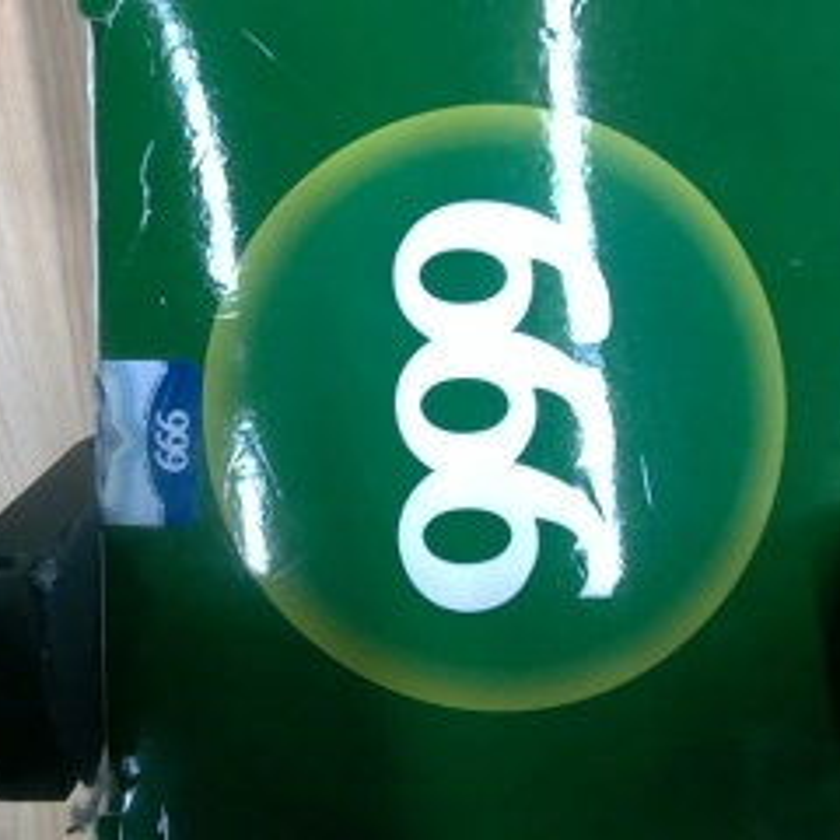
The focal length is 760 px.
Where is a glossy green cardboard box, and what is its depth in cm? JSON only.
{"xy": [481, 215], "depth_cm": 7.4}
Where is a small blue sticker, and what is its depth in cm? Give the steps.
Location: (152, 428)
Endpoints: (150, 362), (150, 526)
Size in the image = 526 - 362 = 164 px
True size ~ 1.6 cm
Distance from the camera = focal length * true size / size in the image = 760 * 1.6 / 164 = 7.4 cm
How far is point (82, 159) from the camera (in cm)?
26.6
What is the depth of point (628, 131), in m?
0.074
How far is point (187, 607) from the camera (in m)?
0.075
